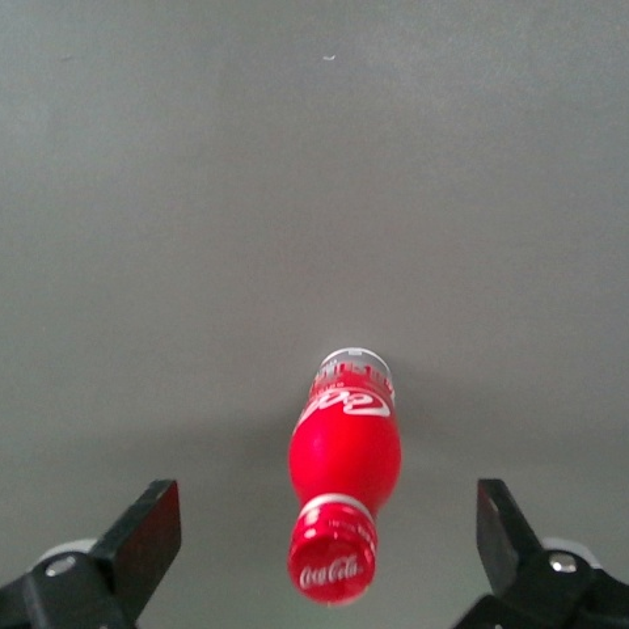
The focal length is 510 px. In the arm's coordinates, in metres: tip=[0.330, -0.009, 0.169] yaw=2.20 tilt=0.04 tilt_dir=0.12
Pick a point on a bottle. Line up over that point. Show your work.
Bottle: at (345, 452)
Spot straight below the gripper: (337, 403)
Error right in the picture ≈ 0.005 m
Error up in the picture ≈ -0.010 m
Picture right, in the arm's axes = (cos(yaw), sin(yaw)) = (cos(2.20), sin(2.20)) = (-0.589, 0.808)
Picture up, in the arm's axes = (-sin(yaw), cos(yaw)) = (-0.808, -0.589)
Move = error right × picture right + error up × picture up = 0.005 × (-0.589, 0.808) + (-0.010) × (-0.808, -0.589) = (0.005, 0.010) m
New position = tip + move = (0.330, -0.009) + (0.005, 0.010) = (0.335, 0.001) m
Length of the move = √(0.005² + 0.010²) = 0.011 m
Lined up before moving (within 0.02 m)? 0.011 < 0.02, so yes
